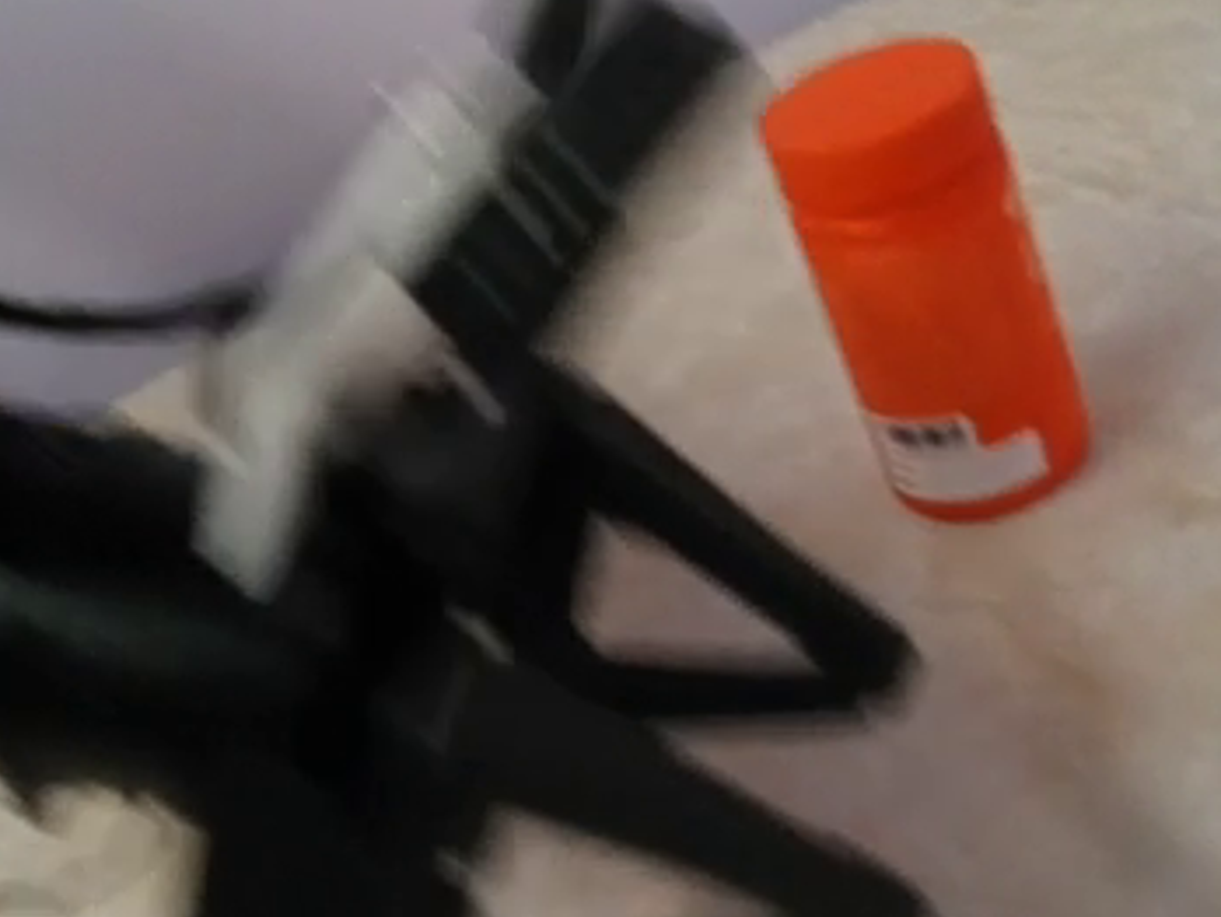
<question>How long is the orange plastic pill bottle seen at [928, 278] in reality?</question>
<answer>about 114 mm</answer>
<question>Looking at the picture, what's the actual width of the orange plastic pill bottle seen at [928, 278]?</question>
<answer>about 51 mm</answer>
